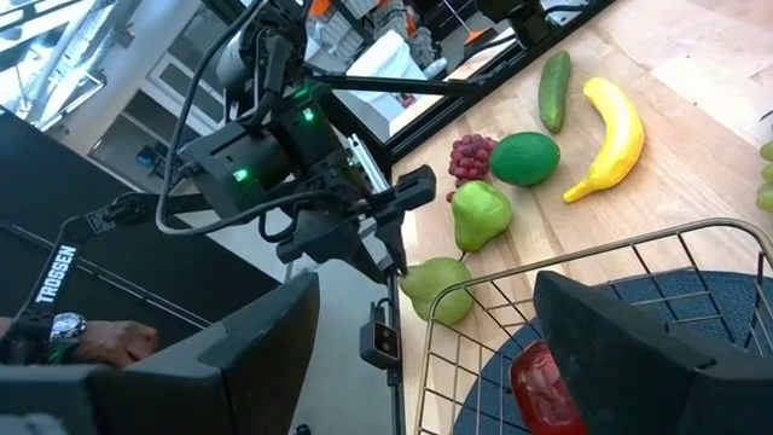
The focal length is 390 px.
Is the lime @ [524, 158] narrower than 10 centimetres or not? True or false?
true
answer left or right: which way must the lime move to be horizontally centred in the image?
left
Would a finger opening of 5 centimetres be wide enough for the green pear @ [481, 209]? True or false?
false
